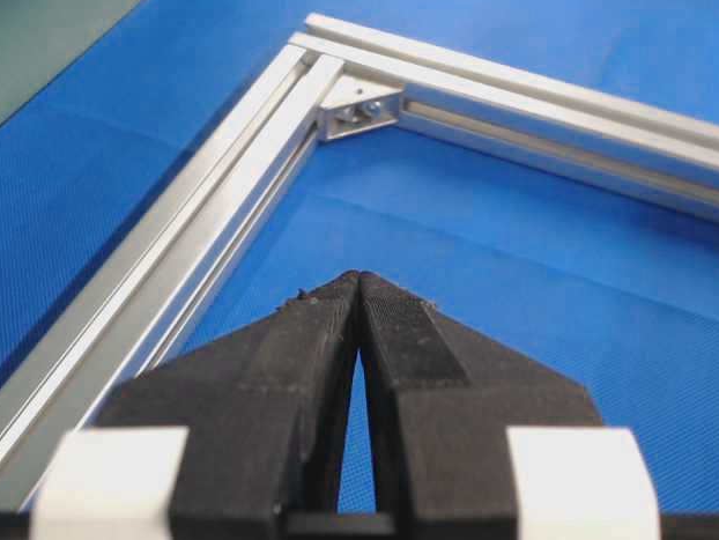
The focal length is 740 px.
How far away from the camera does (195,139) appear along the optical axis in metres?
0.320

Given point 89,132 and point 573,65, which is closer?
point 89,132

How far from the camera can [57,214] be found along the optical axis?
0.286 metres

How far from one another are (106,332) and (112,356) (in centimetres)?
1.1

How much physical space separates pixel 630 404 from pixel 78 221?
21.6 centimetres

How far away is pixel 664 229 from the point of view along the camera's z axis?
0.317 meters

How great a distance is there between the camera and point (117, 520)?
0.196ft

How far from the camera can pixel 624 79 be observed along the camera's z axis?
1.253 feet

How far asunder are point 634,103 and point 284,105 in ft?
0.498

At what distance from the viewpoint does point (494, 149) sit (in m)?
0.328

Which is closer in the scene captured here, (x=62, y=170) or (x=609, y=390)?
(x=609, y=390)

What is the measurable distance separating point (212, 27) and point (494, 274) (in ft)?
0.670

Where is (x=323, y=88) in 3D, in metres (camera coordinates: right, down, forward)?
(-0.015, -0.076, 0.306)

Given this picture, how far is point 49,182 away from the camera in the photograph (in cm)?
29.7

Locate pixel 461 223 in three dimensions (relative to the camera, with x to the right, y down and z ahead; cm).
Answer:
(4.2, -1.9, 30.5)

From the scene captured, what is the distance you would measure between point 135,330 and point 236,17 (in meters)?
0.231

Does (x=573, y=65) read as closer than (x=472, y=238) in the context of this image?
No

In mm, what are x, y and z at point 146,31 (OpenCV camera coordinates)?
(-109, -122, 373)

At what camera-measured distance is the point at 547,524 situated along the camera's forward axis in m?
0.061

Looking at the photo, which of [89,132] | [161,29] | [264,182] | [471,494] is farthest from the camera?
[161,29]

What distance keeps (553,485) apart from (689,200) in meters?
0.288

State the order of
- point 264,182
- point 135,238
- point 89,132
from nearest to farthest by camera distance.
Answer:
point 135,238
point 264,182
point 89,132

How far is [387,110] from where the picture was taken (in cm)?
32.4
